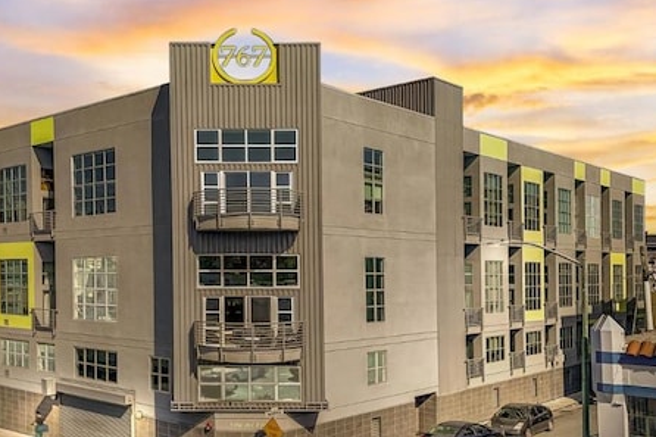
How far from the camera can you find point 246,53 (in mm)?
32845

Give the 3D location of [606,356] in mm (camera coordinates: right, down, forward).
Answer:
(8244, 4090, 23489)

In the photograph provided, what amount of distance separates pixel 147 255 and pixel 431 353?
15177 millimetres

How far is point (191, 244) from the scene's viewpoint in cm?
3252

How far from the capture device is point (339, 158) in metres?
34.6

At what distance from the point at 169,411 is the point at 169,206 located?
29.1 feet

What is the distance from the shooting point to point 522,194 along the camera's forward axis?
1930 inches

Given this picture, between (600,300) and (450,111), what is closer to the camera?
(450,111)

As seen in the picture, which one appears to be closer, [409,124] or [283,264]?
[283,264]

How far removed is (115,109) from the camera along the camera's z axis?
37.1m

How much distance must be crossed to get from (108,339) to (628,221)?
147 ft

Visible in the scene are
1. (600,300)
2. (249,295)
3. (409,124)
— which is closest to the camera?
(249,295)

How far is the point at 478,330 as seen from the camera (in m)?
43.7

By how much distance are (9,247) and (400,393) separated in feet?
77.2

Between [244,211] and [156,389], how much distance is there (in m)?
9.24

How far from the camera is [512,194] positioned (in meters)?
48.8

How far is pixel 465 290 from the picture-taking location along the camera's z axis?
144 feet

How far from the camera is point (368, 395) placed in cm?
3560

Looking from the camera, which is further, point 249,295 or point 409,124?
point 409,124

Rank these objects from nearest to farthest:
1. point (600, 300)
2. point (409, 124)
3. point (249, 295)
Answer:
1. point (249, 295)
2. point (409, 124)
3. point (600, 300)

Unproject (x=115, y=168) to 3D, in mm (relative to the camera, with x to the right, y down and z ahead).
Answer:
(-10189, -2399, 37068)

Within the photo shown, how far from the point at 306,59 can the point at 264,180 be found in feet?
17.9

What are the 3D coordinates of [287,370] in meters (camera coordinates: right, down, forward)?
(-1.68, 6.26, 32.32)
